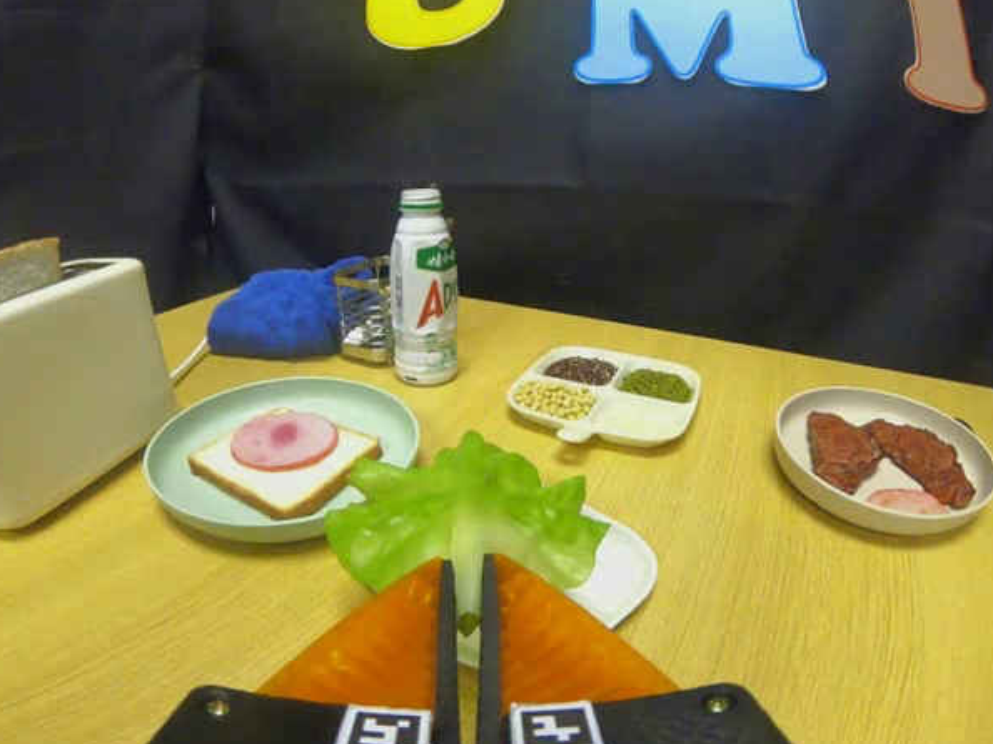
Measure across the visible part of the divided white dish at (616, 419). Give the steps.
True span ≈ 17.3 cm
Opposite edges: (508, 390), (700, 401)
Span in the image = √((700 - 508)² + (401 - 390)²) = 192 px
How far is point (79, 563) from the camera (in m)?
0.263
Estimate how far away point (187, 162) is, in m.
1.044
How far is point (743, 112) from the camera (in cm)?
60.0
